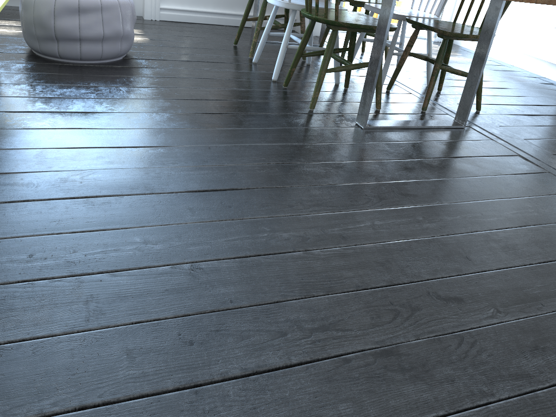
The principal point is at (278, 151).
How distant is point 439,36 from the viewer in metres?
2.56

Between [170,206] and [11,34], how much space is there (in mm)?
2166

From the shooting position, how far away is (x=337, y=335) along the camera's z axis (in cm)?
104

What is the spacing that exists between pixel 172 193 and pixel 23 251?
46cm

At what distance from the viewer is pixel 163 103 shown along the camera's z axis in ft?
7.19

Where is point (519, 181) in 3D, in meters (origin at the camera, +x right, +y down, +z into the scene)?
(0.98, 0.12, 1.95)

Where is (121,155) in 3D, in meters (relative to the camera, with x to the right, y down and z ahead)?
(-0.55, 0.01, 1.67)

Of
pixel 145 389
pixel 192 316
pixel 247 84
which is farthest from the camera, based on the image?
pixel 247 84

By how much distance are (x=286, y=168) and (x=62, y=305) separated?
931 mm

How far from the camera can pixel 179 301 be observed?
107cm

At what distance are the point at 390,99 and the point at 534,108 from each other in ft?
3.36

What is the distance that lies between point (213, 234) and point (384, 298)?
48 centimetres

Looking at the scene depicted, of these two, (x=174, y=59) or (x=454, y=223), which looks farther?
(x=174, y=59)

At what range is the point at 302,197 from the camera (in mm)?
1574

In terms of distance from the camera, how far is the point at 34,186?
1.40 metres

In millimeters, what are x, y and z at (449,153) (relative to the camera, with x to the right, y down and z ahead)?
(759, 11, 2118)

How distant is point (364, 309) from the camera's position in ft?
3.70

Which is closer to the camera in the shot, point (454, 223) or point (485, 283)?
point (485, 283)

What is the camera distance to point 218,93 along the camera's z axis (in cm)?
244

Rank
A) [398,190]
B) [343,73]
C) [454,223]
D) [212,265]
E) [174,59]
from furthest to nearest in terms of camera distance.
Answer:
1. [343,73]
2. [174,59]
3. [398,190]
4. [454,223]
5. [212,265]

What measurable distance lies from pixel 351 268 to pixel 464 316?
292 millimetres

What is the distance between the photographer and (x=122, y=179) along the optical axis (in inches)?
59.3

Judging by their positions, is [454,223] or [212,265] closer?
[212,265]
